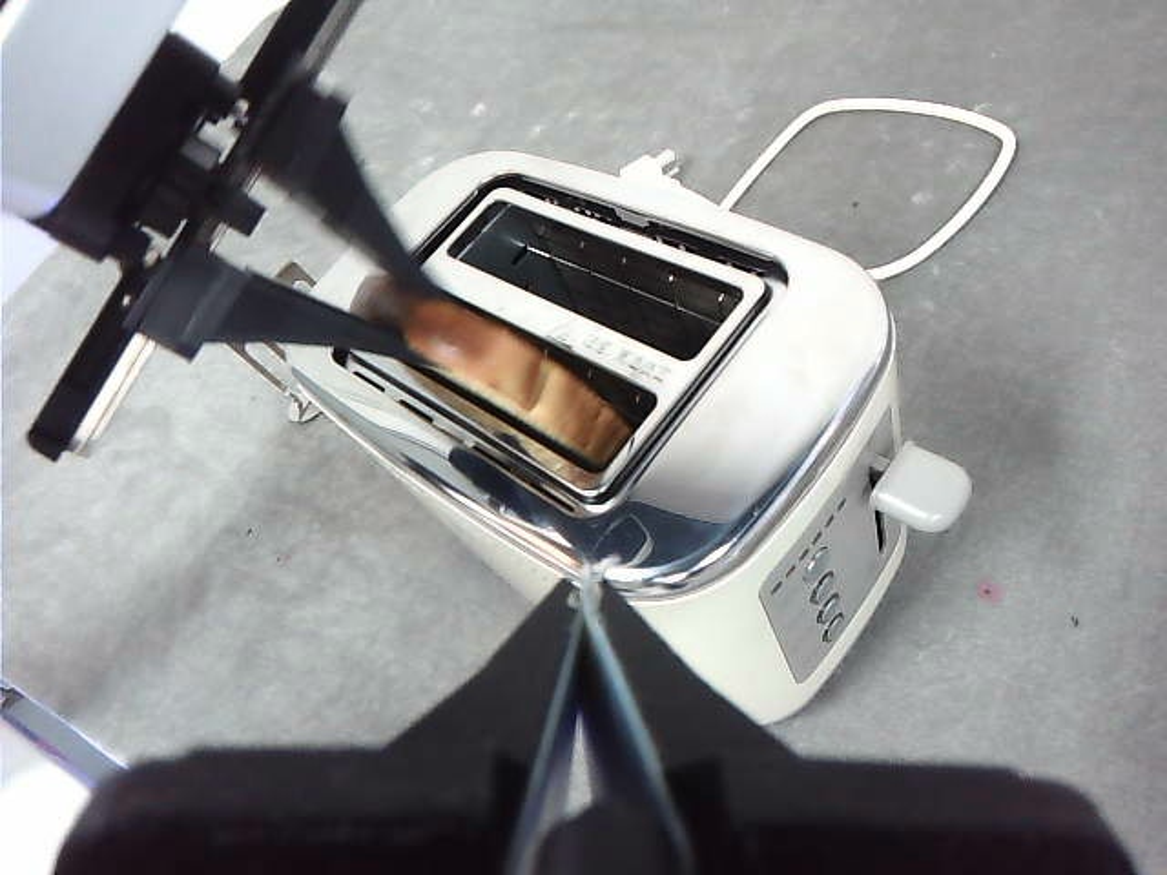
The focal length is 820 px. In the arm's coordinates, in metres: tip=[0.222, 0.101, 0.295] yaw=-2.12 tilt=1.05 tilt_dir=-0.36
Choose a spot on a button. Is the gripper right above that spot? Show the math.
Button: pixel (923, 491)
Where the gripper would land: below the picture
Offset right in the picture ≈ 0.074 m
Offset up in the picture ≈ 0.098 m
Picture right, in the arm's axes = (cos(yaw), sin(yaw)) = (cos(-2.12), sin(-2.12)) = (-0.522, -0.853)
Picture up, in the arm's axes = (-sin(yaw), cos(yaw)) = (0.853, -0.522)
Move = offset right · picture right + offset up · picture up = 0.074 · (-0.522, -0.853) + 0.098 · (0.853, -0.522) = (0.045, -0.114) m
Goal = tip + move = (0.222, 0.101) + (0.045, -0.114) = (0.267, -0.013) m
Distance to move = √(0.045² + (-0.114)²) = 0.123 m
Lined up (within 0.02 m)? 0.123 ≥ 0.02, so no
